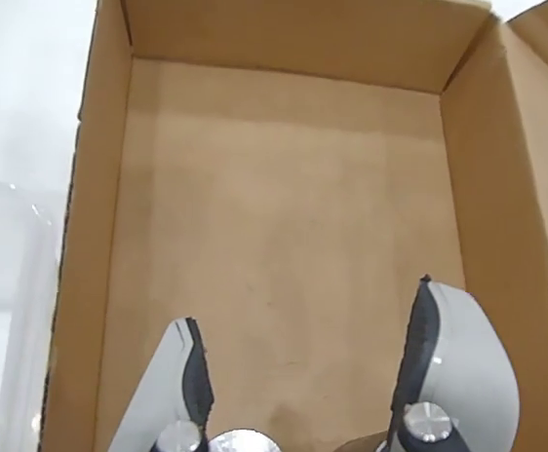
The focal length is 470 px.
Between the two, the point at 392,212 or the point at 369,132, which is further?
the point at 369,132

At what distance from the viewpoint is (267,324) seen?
0.244 metres

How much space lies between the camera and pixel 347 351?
241 millimetres

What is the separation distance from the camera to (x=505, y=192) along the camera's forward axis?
0.249 m

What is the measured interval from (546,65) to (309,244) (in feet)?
0.632

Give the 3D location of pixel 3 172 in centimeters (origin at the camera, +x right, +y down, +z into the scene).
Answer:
(-14.7, -2.7, 27.4)

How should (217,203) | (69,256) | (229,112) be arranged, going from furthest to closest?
(229,112)
(217,203)
(69,256)

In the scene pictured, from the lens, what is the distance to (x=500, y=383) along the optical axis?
89mm

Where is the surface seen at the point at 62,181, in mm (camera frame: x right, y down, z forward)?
(-116, -23, 275)

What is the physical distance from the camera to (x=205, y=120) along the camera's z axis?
0.980 feet

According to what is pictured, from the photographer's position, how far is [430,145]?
1.020ft

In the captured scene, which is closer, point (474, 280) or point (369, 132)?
point (474, 280)

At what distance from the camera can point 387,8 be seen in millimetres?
282

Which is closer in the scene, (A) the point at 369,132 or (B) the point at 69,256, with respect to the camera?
(B) the point at 69,256

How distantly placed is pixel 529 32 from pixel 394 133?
99 mm

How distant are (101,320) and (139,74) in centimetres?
15.7

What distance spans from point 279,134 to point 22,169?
0.144 meters

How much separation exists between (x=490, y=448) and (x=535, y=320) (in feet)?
0.490

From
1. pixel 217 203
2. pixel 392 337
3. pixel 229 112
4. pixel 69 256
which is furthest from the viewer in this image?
pixel 229 112

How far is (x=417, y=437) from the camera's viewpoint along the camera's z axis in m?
0.077

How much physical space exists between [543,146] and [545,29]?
0.277 feet

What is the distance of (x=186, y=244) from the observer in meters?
0.261

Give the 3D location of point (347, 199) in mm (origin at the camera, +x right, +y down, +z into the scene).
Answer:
(42, -15, 285)
